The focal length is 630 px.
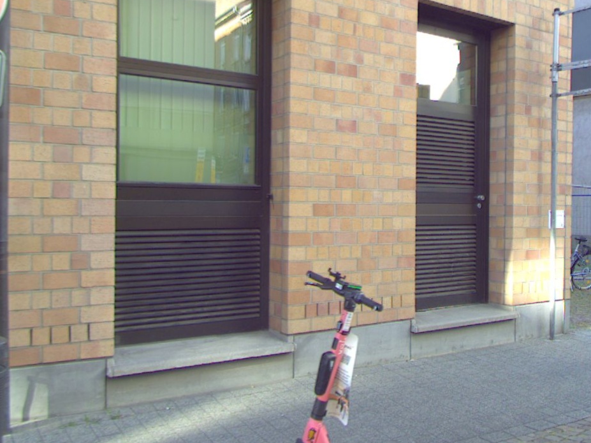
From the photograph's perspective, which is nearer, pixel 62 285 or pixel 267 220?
pixel 62 285

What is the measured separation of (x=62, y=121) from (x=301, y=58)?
2.11m

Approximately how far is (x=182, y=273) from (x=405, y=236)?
2254 millimetres

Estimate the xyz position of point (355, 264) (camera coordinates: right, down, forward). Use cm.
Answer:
(58, 39, 598)

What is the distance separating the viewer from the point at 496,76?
7.20 metres

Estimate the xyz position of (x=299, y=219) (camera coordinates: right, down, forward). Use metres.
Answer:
(0.04, -0.02, 5.60)

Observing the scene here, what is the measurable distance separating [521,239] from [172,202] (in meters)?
4.19

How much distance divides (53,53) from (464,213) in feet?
15.6

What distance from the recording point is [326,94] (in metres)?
5.72

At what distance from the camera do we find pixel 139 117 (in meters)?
5.47

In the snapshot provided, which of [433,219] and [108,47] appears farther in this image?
[433,219]

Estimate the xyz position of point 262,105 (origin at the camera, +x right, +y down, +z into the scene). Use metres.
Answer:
(-0.29, -1.02, 5.78)

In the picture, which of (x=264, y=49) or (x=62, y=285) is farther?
(x=264, y=49)

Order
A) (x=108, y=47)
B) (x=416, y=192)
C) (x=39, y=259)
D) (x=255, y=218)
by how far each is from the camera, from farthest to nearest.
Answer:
(x=416, y=192) → (x=255, y=218) → (x=108, y=47) → (x=39, y=259)

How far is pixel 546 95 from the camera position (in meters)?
7.32

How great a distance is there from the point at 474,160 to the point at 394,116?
171cm

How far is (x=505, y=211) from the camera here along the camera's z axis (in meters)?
7.14

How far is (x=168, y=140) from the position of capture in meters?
5.52

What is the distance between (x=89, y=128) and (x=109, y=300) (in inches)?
53.1

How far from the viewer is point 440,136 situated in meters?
7.05

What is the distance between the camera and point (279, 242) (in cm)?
553

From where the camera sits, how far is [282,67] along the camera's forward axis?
546 centimetres

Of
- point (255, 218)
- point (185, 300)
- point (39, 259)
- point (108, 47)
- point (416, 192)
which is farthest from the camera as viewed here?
point (416, 192)
